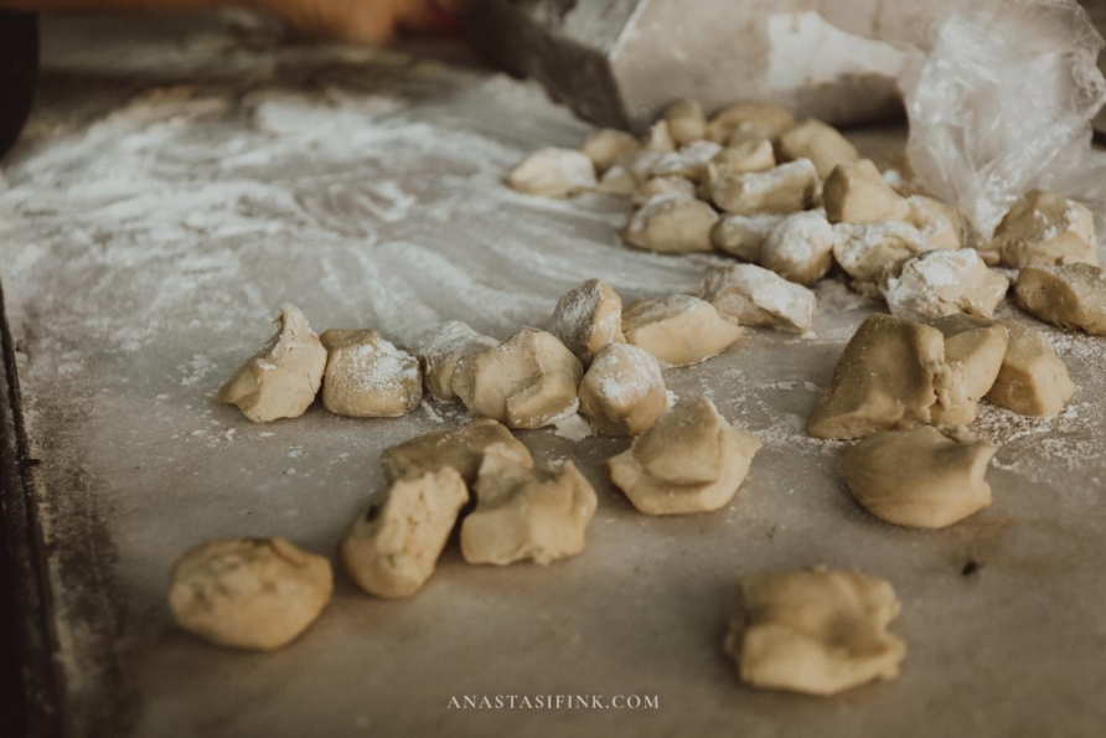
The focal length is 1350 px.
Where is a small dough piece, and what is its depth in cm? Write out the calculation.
Location: (814, 631)
Endpoints: (729, 630), (902, 641)
Size in the image = sqrt((902 - 729)**2 + (641 - 630)**2) = 173 px
True size ~ 6.5 cm
Depth = focal length * true size / size in the image = 1350 * 6.5 / 173 = 50.7 cm
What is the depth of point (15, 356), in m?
0.73
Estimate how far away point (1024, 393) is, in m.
0.64
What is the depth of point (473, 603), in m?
0.55
